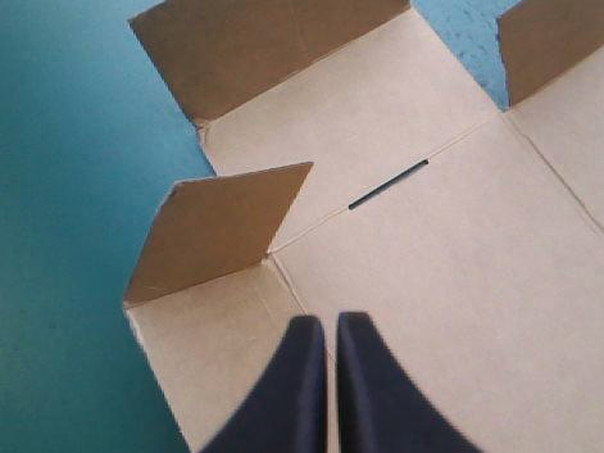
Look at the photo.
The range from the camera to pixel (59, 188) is 16.5 inches.
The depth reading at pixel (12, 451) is 14.7 inches.
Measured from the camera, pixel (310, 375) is 3.7 inches away.
